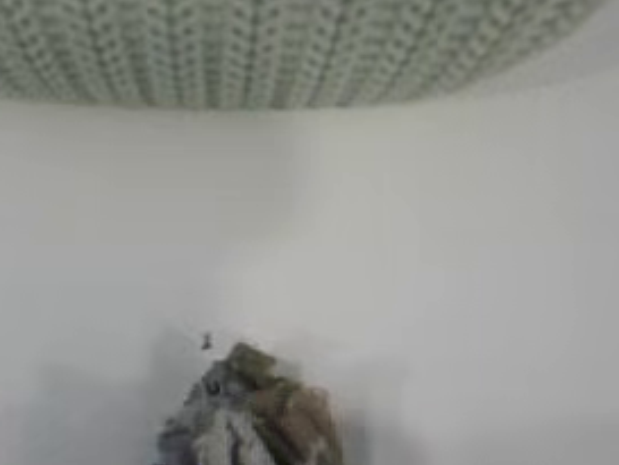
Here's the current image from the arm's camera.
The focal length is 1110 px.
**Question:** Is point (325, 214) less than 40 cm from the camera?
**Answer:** Yep

